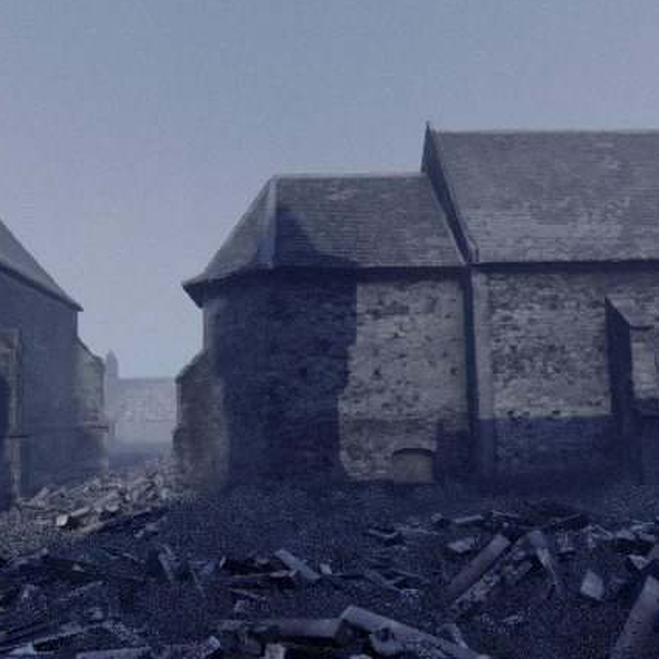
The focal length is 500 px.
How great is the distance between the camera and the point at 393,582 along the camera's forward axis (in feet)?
21.9

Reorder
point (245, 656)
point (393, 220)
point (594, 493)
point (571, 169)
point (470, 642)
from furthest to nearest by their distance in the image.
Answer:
point (571, 169)
point (393, 220)
point (594, 493)
point (245, 656)
point (470, 642)

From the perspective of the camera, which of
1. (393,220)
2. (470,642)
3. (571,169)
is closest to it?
(470,642)

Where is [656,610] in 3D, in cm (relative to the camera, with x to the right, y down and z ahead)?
(326, 281, 481)

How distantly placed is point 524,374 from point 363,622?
39.2 ft

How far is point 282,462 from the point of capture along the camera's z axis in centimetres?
1457

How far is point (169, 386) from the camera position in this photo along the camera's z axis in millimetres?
69258

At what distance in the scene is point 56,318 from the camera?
1955 centimetres

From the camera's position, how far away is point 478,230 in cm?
1656

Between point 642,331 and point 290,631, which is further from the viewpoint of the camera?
point 642,331

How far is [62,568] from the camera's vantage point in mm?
7039

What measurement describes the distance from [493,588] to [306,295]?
1096 cm

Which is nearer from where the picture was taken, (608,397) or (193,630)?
(193,630)

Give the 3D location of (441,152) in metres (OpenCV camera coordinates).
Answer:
(3.99, -6.28, 19.06)

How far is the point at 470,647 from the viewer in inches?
180

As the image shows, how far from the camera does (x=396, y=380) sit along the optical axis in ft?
50.5

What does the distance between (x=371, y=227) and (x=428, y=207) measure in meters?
2.61

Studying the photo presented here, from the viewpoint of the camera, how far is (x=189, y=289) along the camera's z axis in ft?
58.2

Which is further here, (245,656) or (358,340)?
(358,340)

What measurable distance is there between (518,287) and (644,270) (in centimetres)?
401

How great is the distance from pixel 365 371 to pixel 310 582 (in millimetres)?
9204

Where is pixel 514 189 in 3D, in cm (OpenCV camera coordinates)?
(632, -470, 1813)

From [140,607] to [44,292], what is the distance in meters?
15.7
